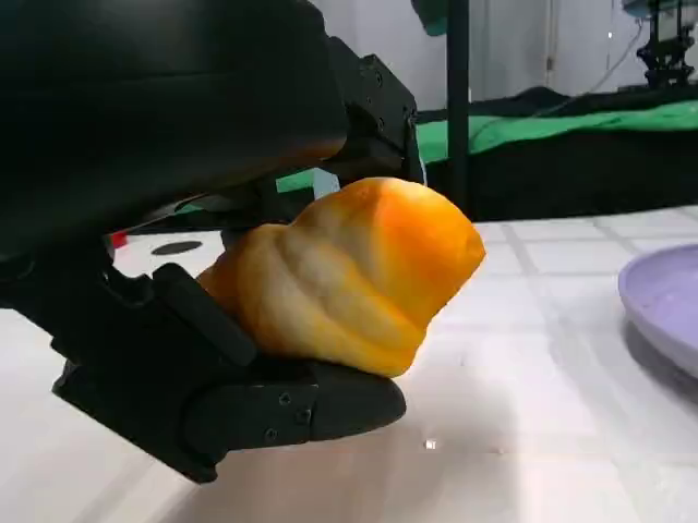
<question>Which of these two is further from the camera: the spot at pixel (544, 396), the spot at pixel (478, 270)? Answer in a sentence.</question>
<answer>The spot at pixel (478, 270) is the more distant one.</answer>
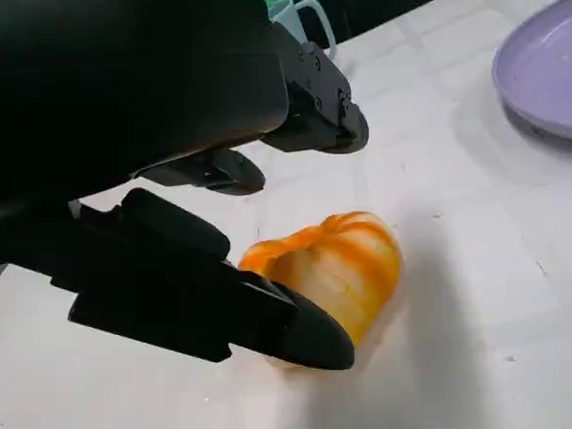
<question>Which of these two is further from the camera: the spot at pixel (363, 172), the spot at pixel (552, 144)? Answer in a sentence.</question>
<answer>The spot at pixel (363, 172) is the more distant one.</answer>
